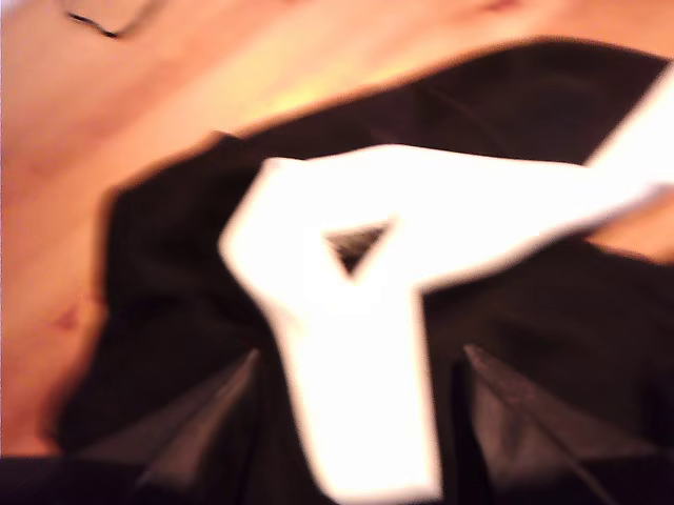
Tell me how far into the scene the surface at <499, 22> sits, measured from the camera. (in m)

0.292 m.

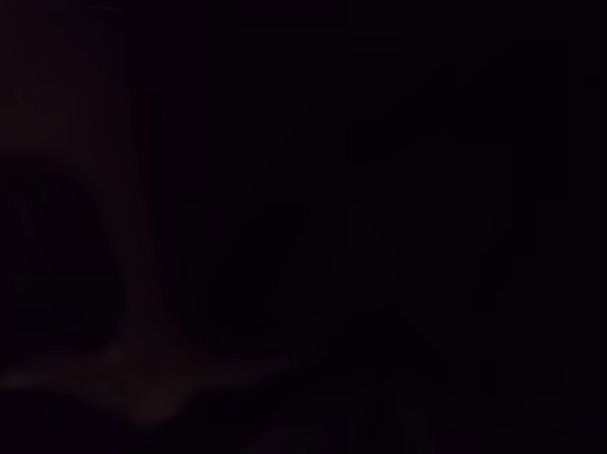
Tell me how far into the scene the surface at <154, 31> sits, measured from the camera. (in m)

0.127 m.

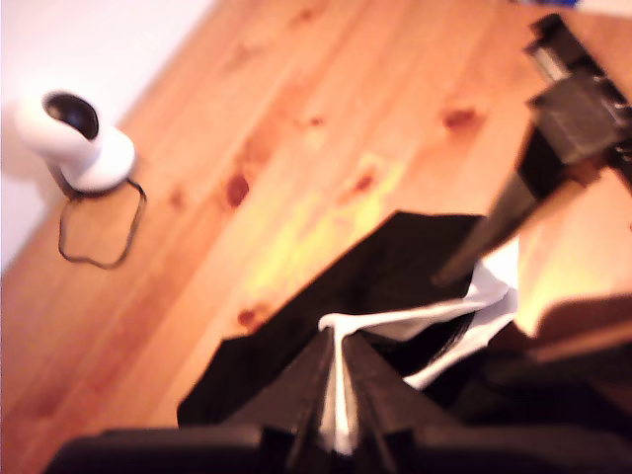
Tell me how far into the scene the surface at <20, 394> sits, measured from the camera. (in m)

0.441 m.

